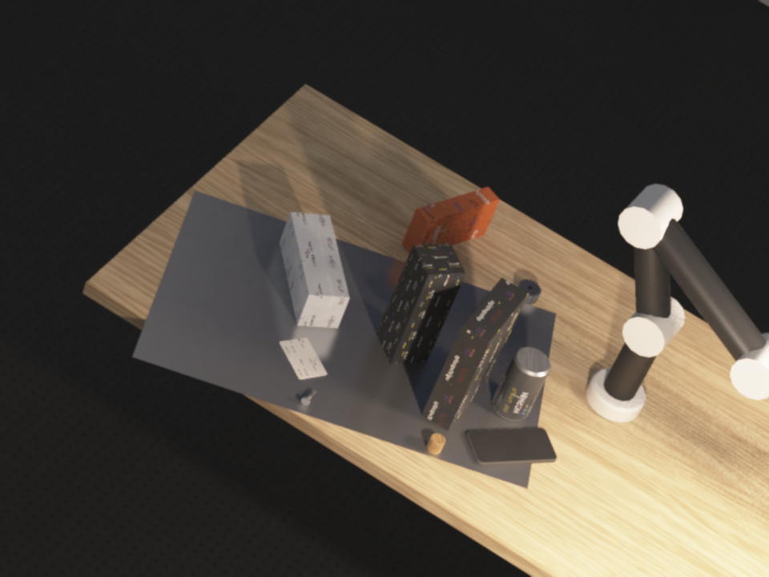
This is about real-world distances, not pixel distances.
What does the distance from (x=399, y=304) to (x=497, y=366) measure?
23.5cm

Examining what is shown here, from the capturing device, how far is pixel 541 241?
3987mm

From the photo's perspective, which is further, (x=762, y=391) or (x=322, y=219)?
(x=322, y=219)

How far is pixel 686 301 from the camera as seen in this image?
5.059 meters

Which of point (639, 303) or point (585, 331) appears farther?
point (585, 331)

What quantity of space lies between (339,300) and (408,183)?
17.92 inches

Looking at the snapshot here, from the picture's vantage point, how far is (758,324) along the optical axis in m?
5.078

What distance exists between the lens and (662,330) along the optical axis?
11.652ft

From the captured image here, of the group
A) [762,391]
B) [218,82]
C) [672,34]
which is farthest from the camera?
[672,34]

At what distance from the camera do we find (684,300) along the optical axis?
5.062 m

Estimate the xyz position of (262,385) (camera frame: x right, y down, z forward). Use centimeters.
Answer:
(-20.2, 16.1, 352.0)

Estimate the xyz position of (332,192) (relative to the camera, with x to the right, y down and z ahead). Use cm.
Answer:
(-9.5, -17.6, 391.4)

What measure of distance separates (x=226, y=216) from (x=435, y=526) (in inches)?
35.68

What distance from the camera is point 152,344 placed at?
3515 millimetres

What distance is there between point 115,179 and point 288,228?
45.42 inches

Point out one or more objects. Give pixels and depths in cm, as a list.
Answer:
- box (452,219): 383.6 cm
- gear (531,289): 384.9 cm

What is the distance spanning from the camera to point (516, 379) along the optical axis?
140.43 inches

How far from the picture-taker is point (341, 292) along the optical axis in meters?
3.620
